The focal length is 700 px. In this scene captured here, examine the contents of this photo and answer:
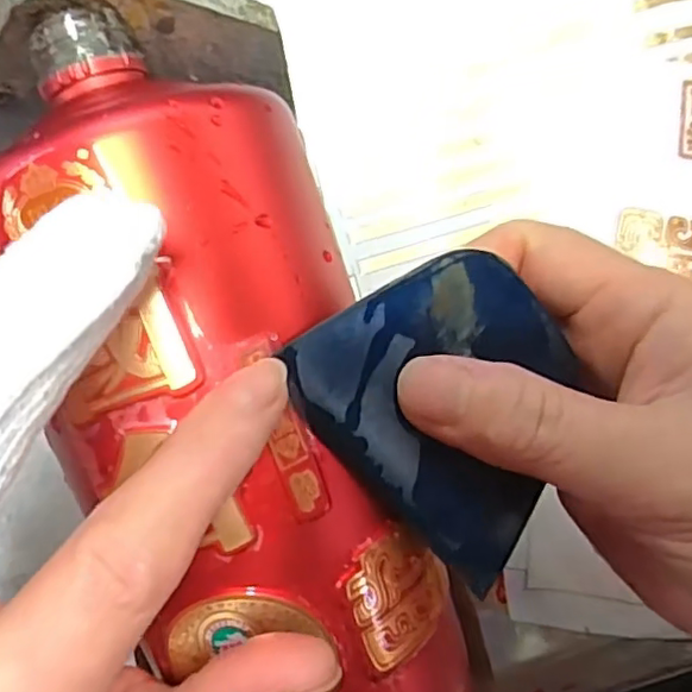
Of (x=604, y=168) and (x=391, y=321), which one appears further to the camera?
(x=604, y=168)

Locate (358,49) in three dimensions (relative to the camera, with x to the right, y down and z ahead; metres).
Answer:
(0.006, -0.134, 0.318)

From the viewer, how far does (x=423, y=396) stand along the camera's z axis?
0.147 metres

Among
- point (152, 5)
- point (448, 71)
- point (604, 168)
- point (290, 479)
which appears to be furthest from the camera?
point (448, 71)

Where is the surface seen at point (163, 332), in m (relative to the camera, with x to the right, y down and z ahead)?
(-0.036, -0.003, 0.139)

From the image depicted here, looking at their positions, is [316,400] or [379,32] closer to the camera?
[316,400]

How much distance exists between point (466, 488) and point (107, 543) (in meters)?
0.084

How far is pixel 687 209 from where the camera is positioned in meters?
0.270

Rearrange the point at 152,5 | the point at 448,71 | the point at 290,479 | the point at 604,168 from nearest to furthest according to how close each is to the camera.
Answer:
the point at 290,479 < the point at 152,5 < the point at 604,168 < the point at 448,71

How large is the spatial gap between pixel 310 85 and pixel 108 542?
248 mm

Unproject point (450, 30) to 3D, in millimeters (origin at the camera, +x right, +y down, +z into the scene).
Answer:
(46, -141, 316)

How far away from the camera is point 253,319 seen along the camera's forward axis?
0.162 metres

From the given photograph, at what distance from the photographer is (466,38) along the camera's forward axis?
1.031ft

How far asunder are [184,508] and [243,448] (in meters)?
0.016

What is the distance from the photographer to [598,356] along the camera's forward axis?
0.174 m

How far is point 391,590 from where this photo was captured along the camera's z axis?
0.529 feet

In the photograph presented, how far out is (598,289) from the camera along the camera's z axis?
6.66 inches

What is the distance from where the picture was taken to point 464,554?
0.549 feet

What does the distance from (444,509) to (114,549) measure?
7.8 cm

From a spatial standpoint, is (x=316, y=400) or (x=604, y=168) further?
(x=604, y=168)

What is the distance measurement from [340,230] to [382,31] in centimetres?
10.4

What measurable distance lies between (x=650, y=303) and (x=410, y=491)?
2.79 inches

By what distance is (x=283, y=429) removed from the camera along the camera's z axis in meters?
0.147
